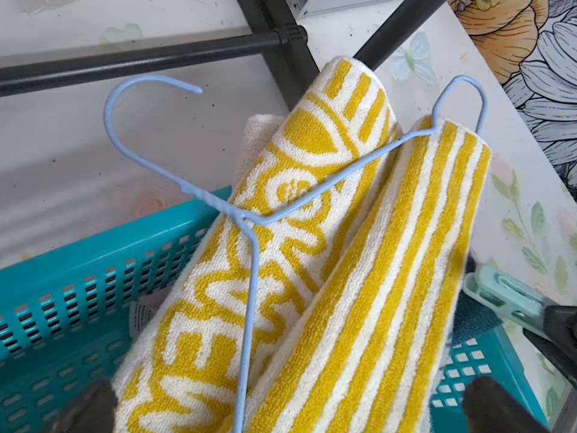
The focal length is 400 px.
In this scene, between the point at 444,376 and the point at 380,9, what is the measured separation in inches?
17.33

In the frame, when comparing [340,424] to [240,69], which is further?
[240,69]

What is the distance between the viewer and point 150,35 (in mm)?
375

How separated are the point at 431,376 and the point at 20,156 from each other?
309mm

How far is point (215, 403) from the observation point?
0.201m

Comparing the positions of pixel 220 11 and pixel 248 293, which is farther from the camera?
pixel 220 11

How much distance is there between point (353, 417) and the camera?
0.651 ft

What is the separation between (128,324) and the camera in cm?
27.8

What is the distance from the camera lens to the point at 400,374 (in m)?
0.213

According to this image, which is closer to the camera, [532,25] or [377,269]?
[377,269]

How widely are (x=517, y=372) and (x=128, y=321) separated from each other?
0.283 metres

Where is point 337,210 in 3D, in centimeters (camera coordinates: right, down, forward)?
(2.9, -0.4, 24.3)

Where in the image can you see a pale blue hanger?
[240,219]

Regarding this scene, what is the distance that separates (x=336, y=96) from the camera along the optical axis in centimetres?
25.2

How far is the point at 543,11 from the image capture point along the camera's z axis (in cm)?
58.0

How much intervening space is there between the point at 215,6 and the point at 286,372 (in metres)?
0.366

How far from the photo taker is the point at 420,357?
22.2 cm

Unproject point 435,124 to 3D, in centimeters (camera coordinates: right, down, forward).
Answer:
(10.6, -6.4, 28.8)
